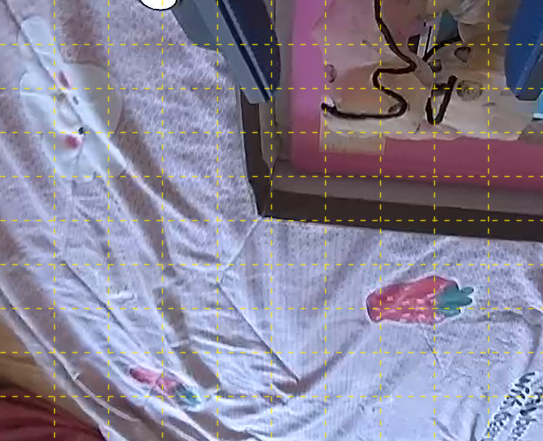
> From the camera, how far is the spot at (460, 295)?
315 mm
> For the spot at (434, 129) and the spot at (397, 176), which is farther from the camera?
the spot at (397, 176)
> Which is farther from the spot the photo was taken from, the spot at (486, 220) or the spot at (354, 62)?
the spot at (486, 220)
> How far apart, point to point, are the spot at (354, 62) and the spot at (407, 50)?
18 mm
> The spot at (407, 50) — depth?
148 mm
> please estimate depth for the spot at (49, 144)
263 mm
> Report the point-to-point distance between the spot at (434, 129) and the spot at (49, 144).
213 mm
